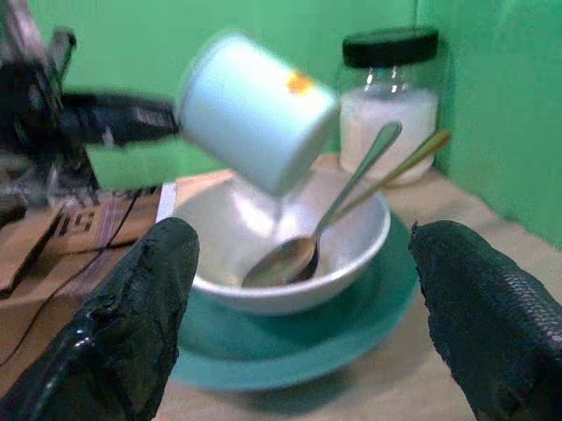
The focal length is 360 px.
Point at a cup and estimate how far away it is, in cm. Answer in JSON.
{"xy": [250, 110], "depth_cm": 20.1}
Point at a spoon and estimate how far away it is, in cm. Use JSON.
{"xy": [291, 263], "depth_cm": 24.6}
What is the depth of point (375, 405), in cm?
18.9
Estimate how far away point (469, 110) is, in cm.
33.9
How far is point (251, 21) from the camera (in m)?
0.410
